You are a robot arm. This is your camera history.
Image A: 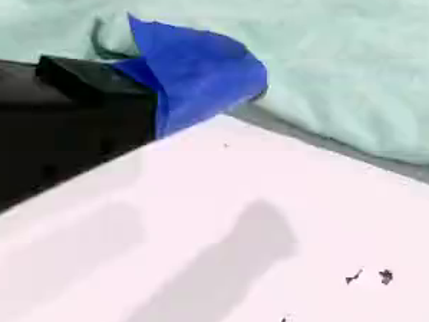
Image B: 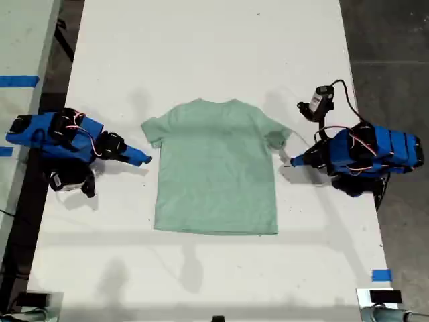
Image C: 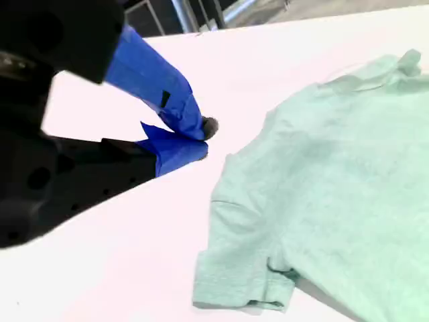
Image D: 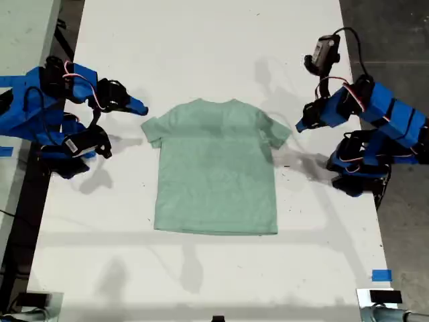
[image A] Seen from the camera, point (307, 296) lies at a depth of 13.1 centimetres.
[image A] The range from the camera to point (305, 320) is 12.8 centimetres.
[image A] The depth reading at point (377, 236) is 13.6 centimetres.
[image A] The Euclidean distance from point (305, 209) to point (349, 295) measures 2.4 centimetres.
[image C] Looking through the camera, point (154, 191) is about 26.6 centimetres away.
